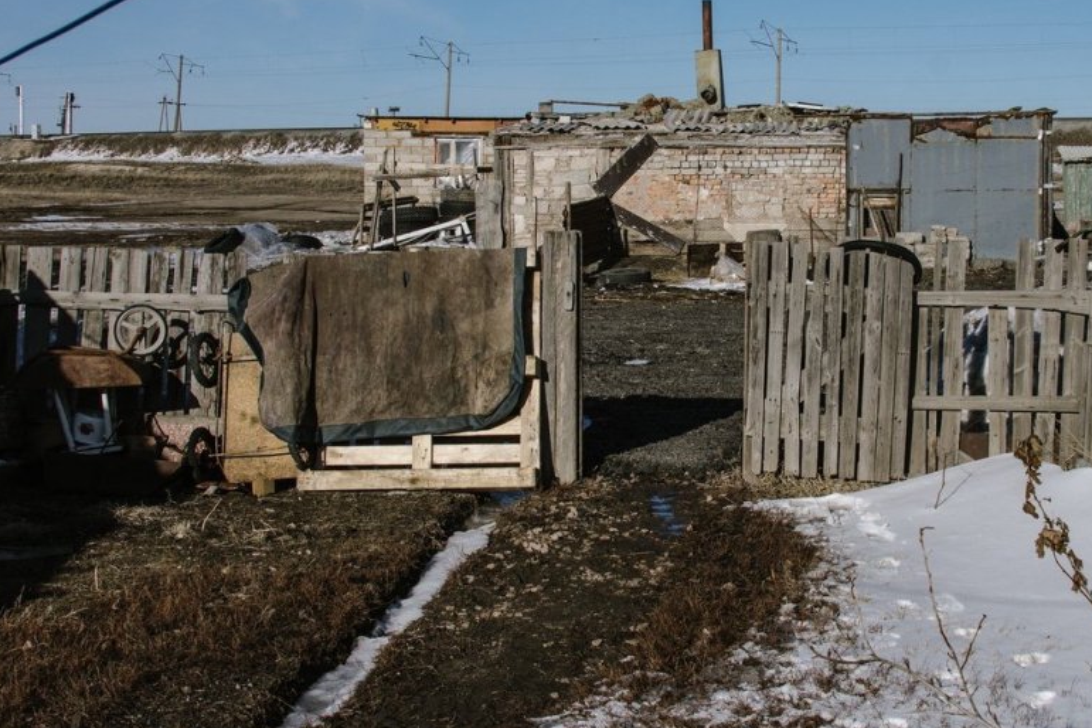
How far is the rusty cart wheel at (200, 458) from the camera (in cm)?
766.4
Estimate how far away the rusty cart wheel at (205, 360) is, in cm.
788.3
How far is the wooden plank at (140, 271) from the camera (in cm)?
800.8
